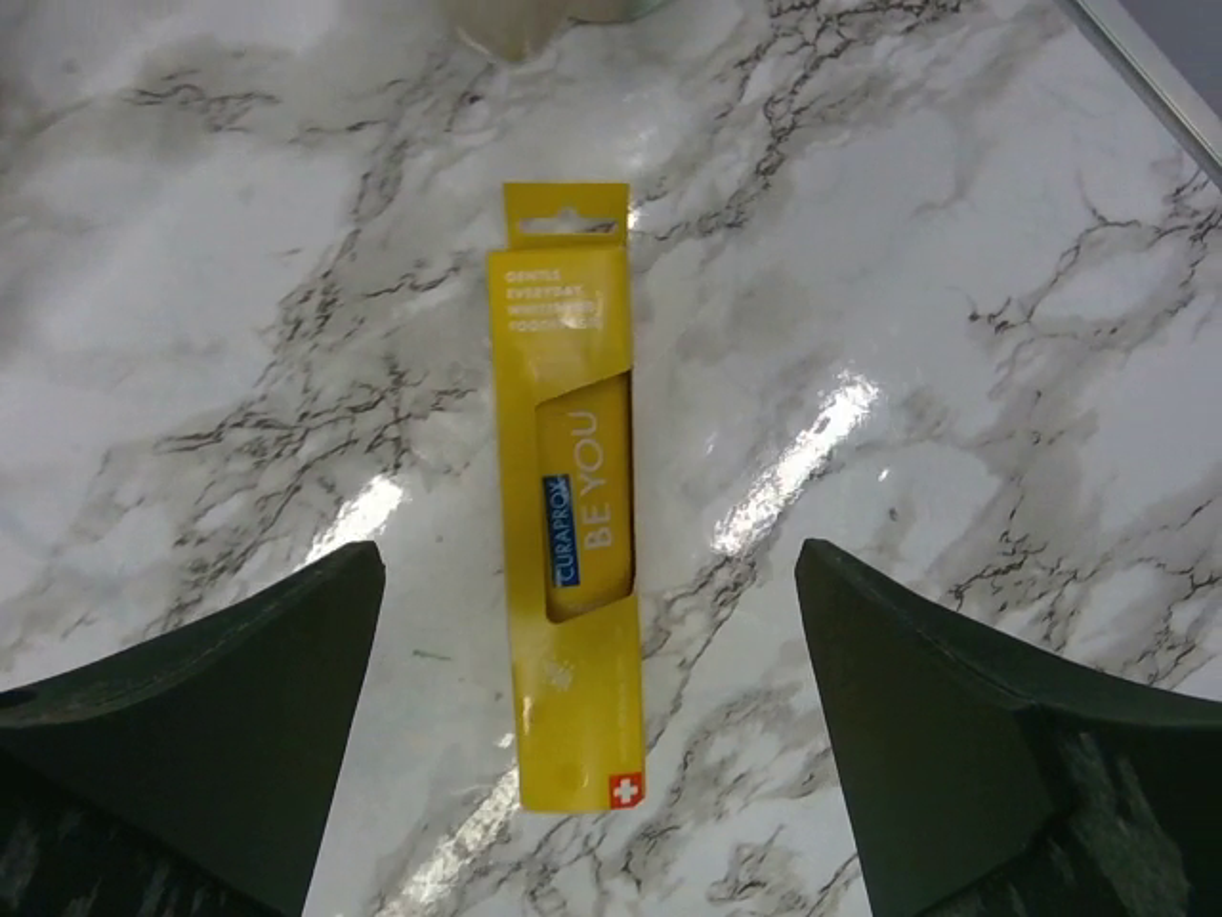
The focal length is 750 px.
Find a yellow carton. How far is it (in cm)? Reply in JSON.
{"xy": [558, 287], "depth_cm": 20.2}
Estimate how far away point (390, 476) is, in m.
0.235
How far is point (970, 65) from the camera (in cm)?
23.6
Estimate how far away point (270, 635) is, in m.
0.102
